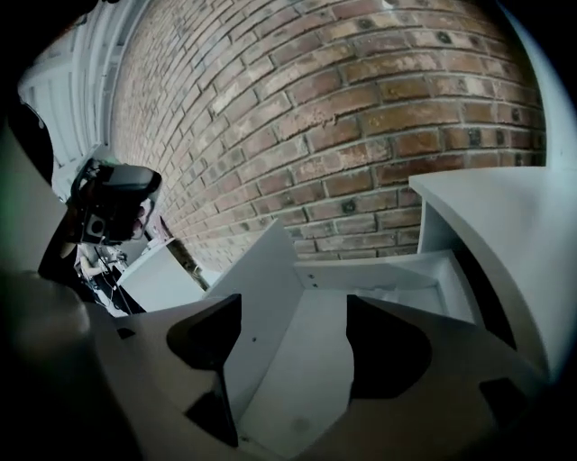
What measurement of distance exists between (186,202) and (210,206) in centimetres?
21.4

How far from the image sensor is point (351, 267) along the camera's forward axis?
22.8cm

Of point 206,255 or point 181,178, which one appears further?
point 206,255

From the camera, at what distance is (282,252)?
0.880ft

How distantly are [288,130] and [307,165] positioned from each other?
0.10 meters

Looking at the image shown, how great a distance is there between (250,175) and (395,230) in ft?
1.46

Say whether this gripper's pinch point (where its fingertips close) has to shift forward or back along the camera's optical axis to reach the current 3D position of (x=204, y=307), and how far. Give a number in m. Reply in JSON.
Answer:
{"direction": "back", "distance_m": 0.049}

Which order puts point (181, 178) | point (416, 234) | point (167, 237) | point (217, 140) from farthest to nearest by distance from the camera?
point (167, 237)
point (181, 178)
point (217, 140)
point (416, 234)

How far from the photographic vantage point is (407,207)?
26.9cm

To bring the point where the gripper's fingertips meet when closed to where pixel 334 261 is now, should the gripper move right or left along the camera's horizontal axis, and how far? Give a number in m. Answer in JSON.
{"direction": "right", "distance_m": 0.092}

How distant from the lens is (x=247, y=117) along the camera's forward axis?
0.963ft

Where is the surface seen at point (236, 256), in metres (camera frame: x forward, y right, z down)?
(0.689, -0.278, 0.137)

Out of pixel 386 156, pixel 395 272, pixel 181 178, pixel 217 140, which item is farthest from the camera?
pixel 181 178

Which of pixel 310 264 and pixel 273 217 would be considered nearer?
pixel 310 264

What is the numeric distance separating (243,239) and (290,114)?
0.49m

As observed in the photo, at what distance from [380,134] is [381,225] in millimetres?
220

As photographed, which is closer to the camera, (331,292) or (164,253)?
(331,292)

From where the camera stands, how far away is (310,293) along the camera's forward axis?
0.30 meters

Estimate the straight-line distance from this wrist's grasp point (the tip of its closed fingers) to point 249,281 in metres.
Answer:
0.10

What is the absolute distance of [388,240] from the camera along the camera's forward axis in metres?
0.34

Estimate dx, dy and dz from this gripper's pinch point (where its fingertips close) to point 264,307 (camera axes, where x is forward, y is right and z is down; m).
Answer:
(0.101, -0.034, 0.075)

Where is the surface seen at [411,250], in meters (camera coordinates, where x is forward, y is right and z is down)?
(0.318, 0.356, 0.060)

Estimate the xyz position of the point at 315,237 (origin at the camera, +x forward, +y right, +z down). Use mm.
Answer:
(428, 82, 22)

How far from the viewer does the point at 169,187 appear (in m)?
0.62

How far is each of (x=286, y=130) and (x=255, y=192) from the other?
0.20 meters

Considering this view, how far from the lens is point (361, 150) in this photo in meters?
0.25

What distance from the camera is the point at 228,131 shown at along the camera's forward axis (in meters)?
0.33
